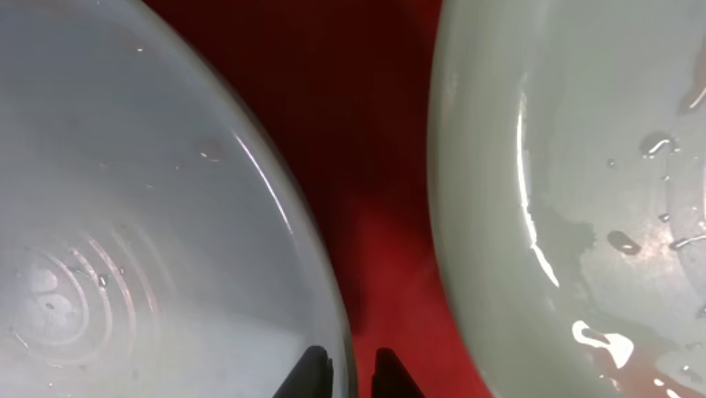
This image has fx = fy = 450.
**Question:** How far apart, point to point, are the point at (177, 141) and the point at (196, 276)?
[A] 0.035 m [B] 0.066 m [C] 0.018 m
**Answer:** [A]

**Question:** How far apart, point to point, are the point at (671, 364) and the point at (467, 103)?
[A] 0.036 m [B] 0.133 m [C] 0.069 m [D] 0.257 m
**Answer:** [C]

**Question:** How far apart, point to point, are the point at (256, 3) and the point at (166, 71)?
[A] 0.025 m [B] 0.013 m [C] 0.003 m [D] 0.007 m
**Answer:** [A]

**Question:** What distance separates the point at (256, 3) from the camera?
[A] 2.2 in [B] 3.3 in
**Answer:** [B]

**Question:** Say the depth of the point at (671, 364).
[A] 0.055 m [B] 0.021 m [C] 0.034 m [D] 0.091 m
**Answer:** [D]

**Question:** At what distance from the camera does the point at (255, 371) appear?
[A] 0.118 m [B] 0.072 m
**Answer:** [A]

